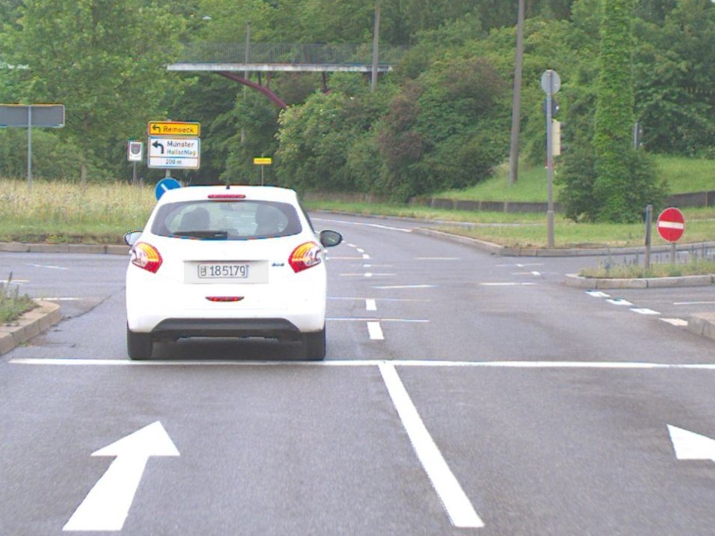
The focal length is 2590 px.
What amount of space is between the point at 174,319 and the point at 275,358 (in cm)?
141

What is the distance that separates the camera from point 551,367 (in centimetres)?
2124

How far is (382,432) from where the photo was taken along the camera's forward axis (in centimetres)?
1573

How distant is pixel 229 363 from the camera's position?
70.3ft

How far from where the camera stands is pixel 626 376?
2026cm

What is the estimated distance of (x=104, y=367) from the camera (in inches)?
819

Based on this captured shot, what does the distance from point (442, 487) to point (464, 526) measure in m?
1.60

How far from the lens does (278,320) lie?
67.3 ft

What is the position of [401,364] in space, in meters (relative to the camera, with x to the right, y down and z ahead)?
(0.36, 0.79, 21.31)

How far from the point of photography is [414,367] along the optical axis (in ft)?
68.9

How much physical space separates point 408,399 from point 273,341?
11.5ft

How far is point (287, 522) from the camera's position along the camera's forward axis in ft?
38.2

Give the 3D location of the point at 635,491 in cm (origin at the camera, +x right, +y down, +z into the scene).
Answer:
(140, 112, 1317)

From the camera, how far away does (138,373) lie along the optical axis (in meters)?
19.9

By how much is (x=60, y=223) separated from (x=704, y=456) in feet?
117

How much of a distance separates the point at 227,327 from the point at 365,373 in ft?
3.79

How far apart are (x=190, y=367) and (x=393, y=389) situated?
247 centimetres

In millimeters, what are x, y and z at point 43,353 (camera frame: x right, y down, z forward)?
(-2723, 739, 22433)
